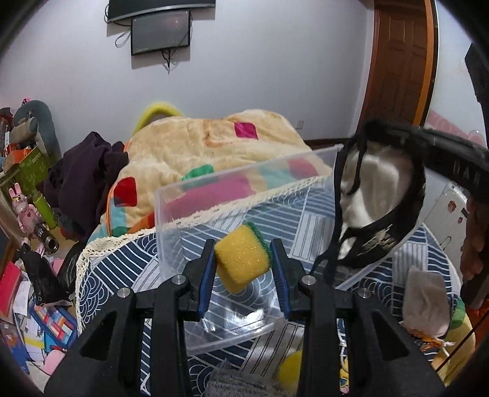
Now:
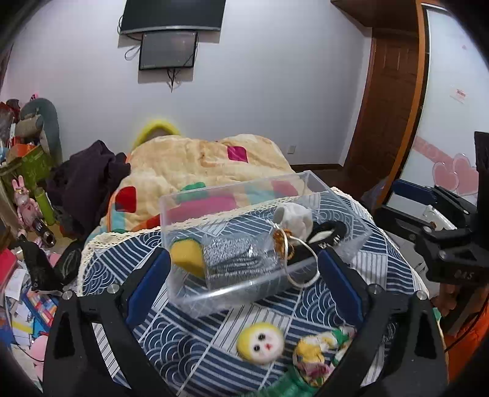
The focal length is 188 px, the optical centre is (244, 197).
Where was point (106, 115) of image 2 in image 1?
[102, 106]
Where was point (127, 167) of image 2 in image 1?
[125, 156]
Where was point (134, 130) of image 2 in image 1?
[133, 117]
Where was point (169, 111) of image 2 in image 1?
[168, 93]
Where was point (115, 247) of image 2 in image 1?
[110, 257]
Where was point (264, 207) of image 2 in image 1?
[287, 191]
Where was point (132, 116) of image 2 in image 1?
[129, 103]
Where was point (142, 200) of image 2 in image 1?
[143, 191]
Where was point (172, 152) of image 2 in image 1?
[173, 134]
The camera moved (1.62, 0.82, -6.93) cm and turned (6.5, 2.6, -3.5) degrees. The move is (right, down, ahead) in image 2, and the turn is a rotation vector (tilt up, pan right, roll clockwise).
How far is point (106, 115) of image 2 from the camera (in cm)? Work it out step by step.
Match in image 1: (102, 106)
Lens distortion: too large to triangulate
Depth by eye ≈ 102.5 cm
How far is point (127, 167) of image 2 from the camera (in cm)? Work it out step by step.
Match in image 1: (125, 156)
Lens distortion: too large to triangulate
Depth by eye ≈ 56.7 cm
